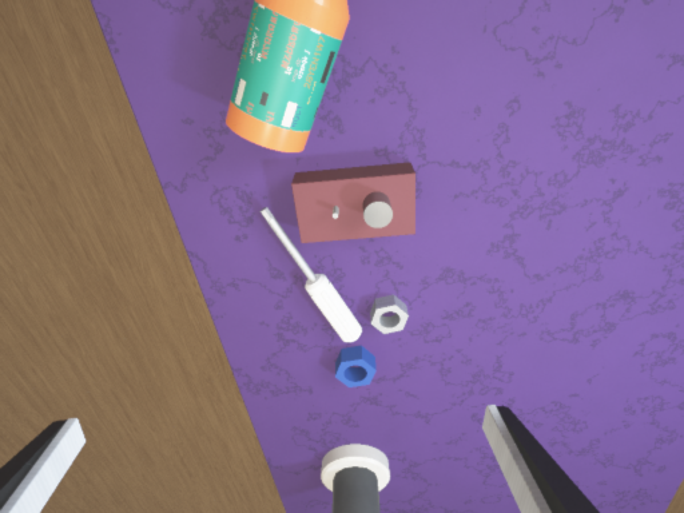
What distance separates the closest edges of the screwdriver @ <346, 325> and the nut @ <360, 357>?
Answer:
0.023 m
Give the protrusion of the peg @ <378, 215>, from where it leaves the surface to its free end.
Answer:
0.020 m
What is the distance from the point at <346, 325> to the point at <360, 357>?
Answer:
0.049 m
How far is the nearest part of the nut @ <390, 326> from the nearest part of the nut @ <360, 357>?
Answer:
0.037 m
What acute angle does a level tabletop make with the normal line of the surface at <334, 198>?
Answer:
90°
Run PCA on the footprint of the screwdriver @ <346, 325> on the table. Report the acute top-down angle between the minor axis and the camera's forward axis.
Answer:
61°
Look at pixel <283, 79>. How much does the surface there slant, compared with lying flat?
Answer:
7°
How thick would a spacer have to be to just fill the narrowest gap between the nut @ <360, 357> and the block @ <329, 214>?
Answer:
0.143 m
